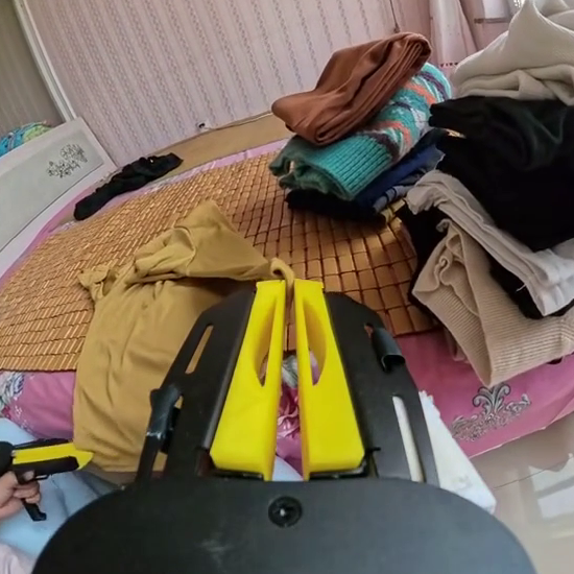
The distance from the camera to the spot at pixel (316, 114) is 380 mm.
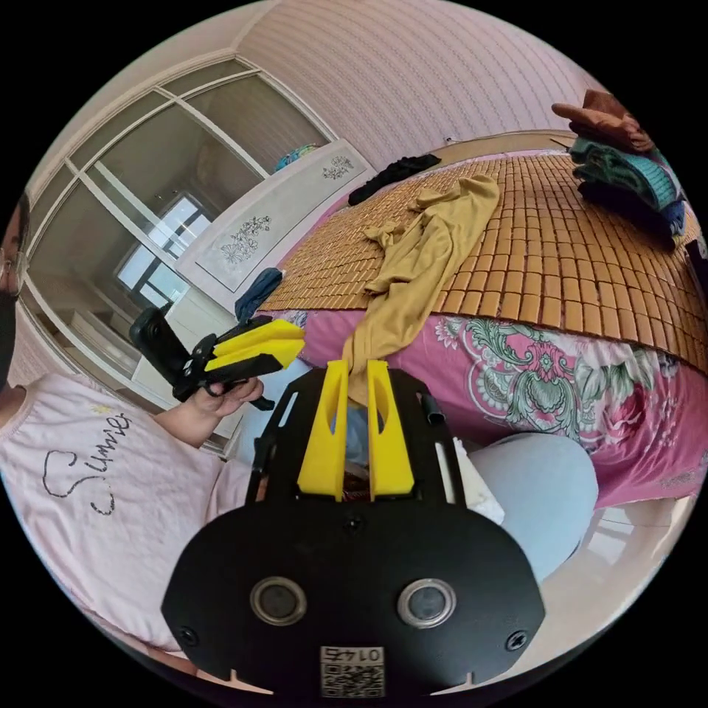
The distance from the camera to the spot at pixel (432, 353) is 236 mm.
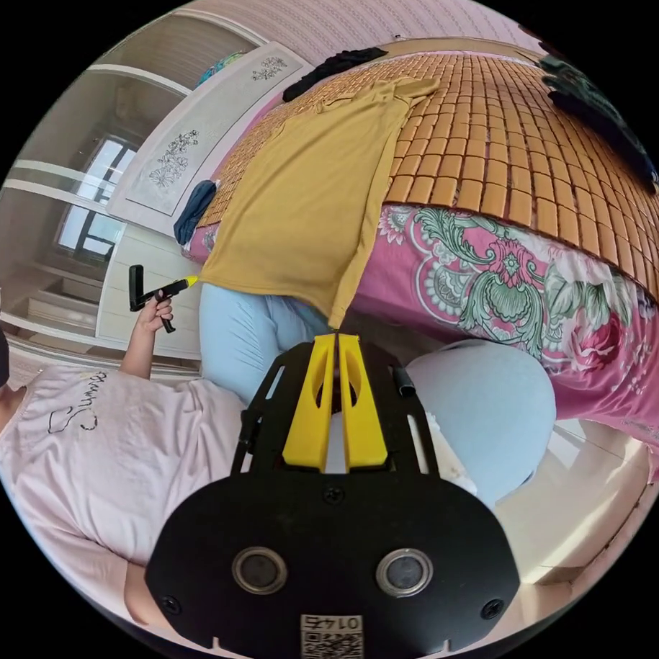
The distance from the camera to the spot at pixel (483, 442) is 96 mm.
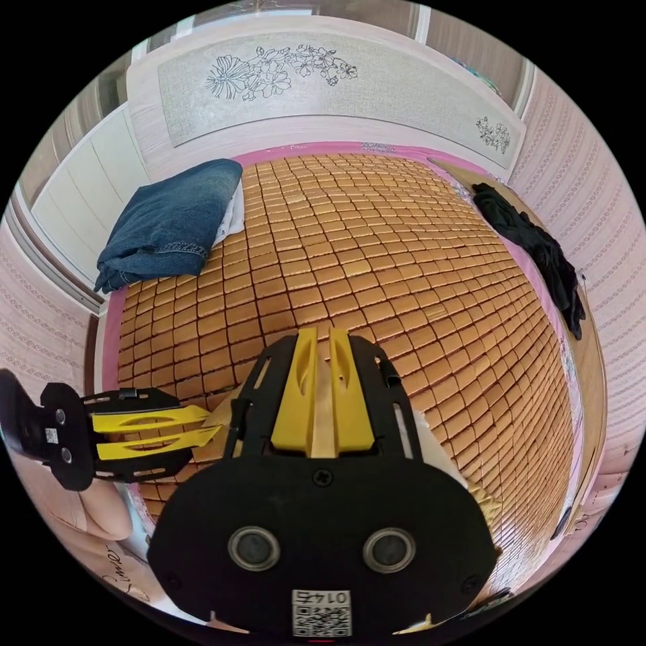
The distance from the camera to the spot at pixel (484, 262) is 284 mm.
